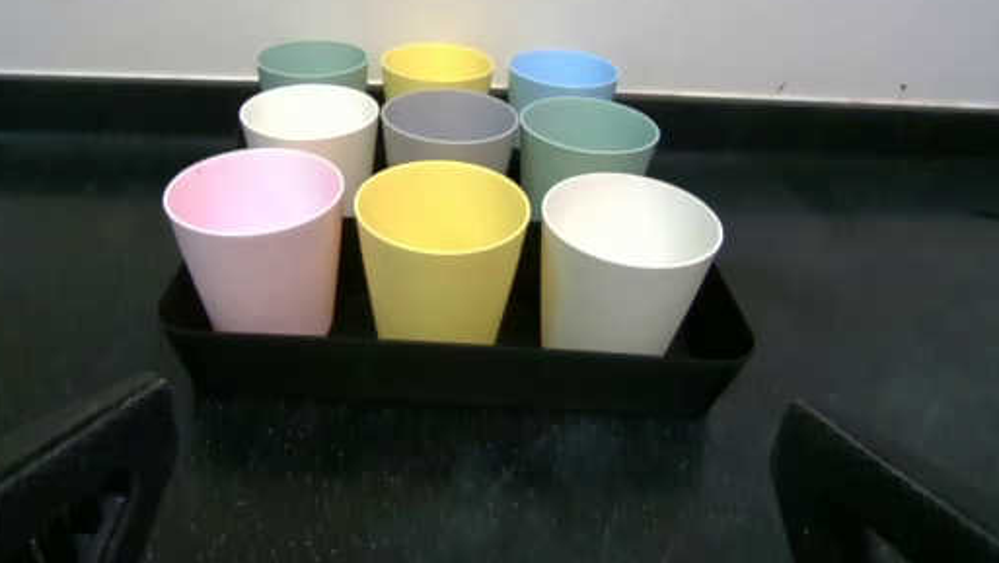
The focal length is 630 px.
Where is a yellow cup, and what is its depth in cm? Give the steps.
Location: (441, 209)
Edges: (434, 339), (444, 162)
Apparent size = √((444 - 434)² + (339 - 162)²) = 177 px
Actual size ≈ 8.2 cm
Depth = focal length × actual size / apparent size = 630 × 8.2 / 177 = 29.2 cm
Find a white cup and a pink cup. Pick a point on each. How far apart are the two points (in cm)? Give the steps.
White cup: at (631, 230), depth ≈ 29.9 cm
Pink cup: at (254, 199), depth ≈ 30.4 cm
Difference in the image plane ≈ 18.1 cm
Depth difference = 30.4 - 29.9 = 0.5 cm
Straight-line distance = √(difference in the image plane² + depth difference²) = √(18.1² + 0.5²) = 18.1 cm
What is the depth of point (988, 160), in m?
0.531
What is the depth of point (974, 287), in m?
0.385
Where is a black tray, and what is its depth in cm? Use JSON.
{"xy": [349, 365], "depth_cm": 27.5}
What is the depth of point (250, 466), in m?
0.259
